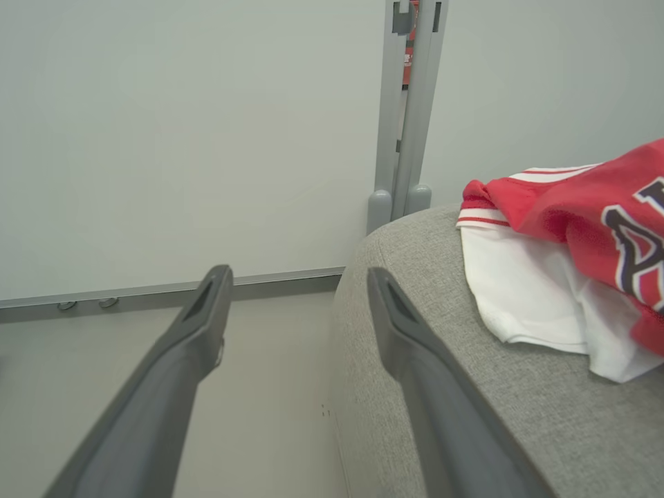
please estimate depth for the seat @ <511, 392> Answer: approx. 176 millimeters
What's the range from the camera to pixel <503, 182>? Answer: approx. 268 millimeters
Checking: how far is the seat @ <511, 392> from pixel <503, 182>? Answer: approx. 155 millimeters
